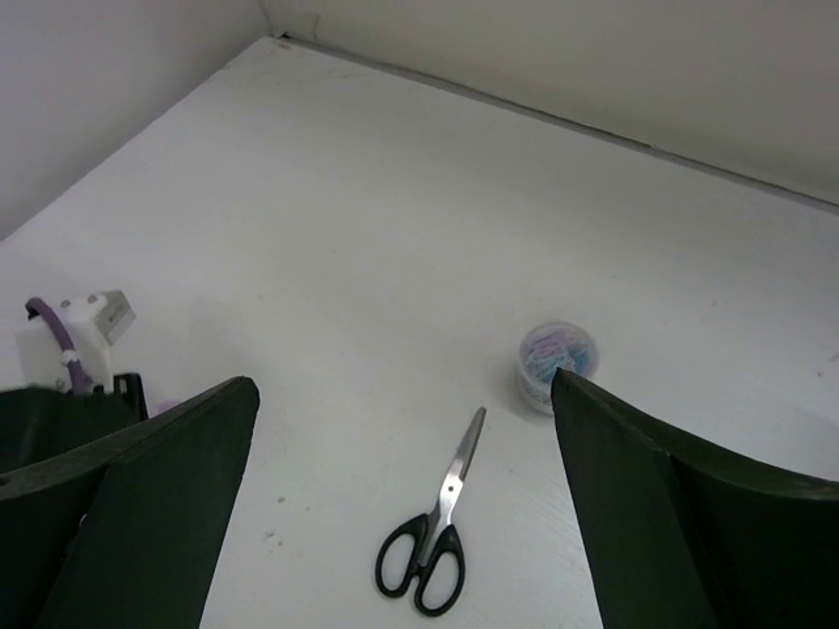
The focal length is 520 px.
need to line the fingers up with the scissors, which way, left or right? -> right
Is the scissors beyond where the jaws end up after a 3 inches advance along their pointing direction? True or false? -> false
